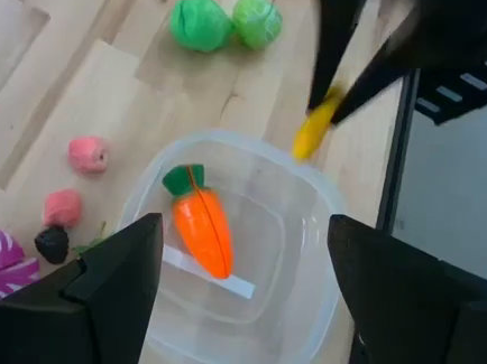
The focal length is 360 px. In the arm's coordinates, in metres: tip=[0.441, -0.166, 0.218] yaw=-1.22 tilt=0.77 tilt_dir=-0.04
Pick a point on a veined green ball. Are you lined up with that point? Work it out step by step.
Veined green ball: at (257, 17)
Going straight down, the gripper lands at: (139, 271)
Error right in the picture ≈ 0.084 m
Error up in the picture ≈ 0.228 m
Picture right, in the arm's axes = (cos(yaw), sin(yaw)) = (cos(-1.22), sin(-1.22)) = (0.344, -0.939)
Picture up, in the arm's axes = (-sin(yaw), cos(yaw)) = (0.939, 0.344)
Move = error right · picture right + error up · picture up = 0.084 · (0.344, -0.939) + 0.228 · (0.939, 0.344) = (0.243, 0.000) m
Target = tip + move = (0.441, -0.166) + (0.243, 0.000) = (0.684, -0.166) m
Length of the move = √(0.243² + 0.000²) = 0.243 m
Lined up (within 0.02 m)? 0.243 ≥ 0.02, so no
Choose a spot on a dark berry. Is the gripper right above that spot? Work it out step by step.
Dark berry: at (52, 239)
Going straight down, the gripper lands at: (139, 271)
Error right in the picture ≈ -0.067 m
Error up in the picture ≈ 0.019 m
Picture right, in the arm's axes = (cos(yaw), sin(yaw)) = (cos(-1.22), sin(-1.22)) = (0.344, -0.939)
Picture up, in the arm's axes = (-sin(yaw), cos(yaw)) = (0.939, 0.344)
Move = error right · picture right + error up · picture up = -0.067 · (0.344, -0.939) + 0.019 · (0.939, 0.344) = (-0.005, 0.069) m
Target = tip + move = (0.441, -0.166) + (-0.005, 0.069) = (0.436, -0.097) m
Length of the move = √((-0.005)² + 0.069²) = 0.069 m
Lined up (within 0.02 m)? 0.069 ≥ 0.02, so no
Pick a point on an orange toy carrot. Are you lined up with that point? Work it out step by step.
Orange toy carrot: at (200, 217)
Going straight down, the gripper lands at: (139, 271)
Error right in the picture ≈ 0.036 m
Error up in the picture ≈ 0.036 m
Picture right, in the arm's axes = (cos(yaw), sin(yaw)) = (cos(-1.22), sin(-1.22)) = (0.344, -0.939)
Picture up, in the arm's axes = (-sin(yaw), cos(yaw)) = (0.939, 0.344)
Move = error right · picture right + error up · picture up = 0.036 · (0.344, -0.939) + 0.036 · (0.939, 0.344) = (0.046, -0.021) m
Target = tip + move = (0.441, -0.166) + (0.046, -0.021) = (0.487, -0.187) m
Length of the move = √(0.046² + (-0.021)²) = 0.051 m
Lined up (within 0.02 m)? 0.051 ≥ 0.02, so no
